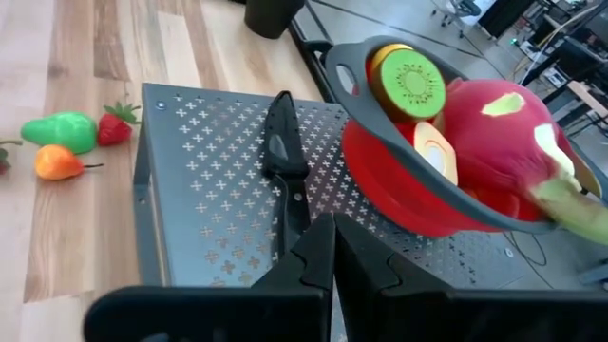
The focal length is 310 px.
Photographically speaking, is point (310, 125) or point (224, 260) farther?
point (310, 125)

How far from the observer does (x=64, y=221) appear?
0.273 meters

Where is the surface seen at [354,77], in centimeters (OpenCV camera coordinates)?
(3.4, -6.4, 20.6)

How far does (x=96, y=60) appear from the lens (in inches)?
15.54

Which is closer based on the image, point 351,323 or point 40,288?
point 351,323

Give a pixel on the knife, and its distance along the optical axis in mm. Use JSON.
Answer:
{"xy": [286, 162], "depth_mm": 223}

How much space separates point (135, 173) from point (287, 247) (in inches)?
7.94

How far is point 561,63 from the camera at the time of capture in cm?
262.4

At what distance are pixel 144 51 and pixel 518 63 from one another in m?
5.686

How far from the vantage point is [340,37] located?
294.9 centimetres

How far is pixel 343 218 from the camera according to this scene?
0.317ft

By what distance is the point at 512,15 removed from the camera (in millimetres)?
4687

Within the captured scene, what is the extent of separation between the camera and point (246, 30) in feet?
1.975

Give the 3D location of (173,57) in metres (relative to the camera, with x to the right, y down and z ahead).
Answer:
(-0.198, -0.174, 0.463)

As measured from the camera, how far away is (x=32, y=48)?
1.188 feet

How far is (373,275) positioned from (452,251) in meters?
0.237

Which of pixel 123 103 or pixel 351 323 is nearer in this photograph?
pixel 351 323

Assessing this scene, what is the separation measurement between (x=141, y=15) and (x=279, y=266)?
561 millimetres
